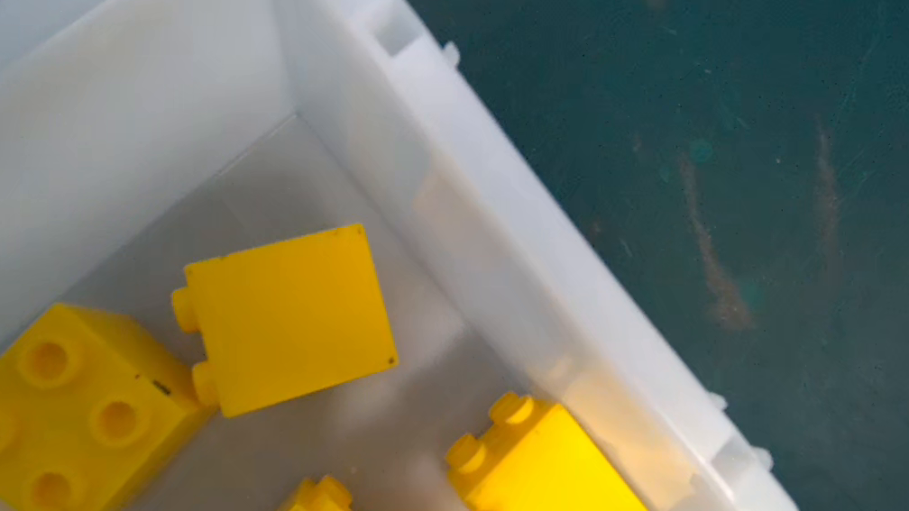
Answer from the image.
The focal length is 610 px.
Prompt: In pixel coordinates, is x of the small yellow plastic brick seen at x=80, y=413 minus x of the small yellow lego seen at x=285, y=307 positive or negative?
(A) negative
(B) positive
Response: (A)

Prompt: Imagine a barrier running down the left edge of the frame. Which would be nearer to it sideways, the small yellow plastic brick seen at x=80, y=413 or the small yellow lego seen at x=285, y=307?
(A) the small yellow lego
(B) the small yellow plastic brick
Response: (B)

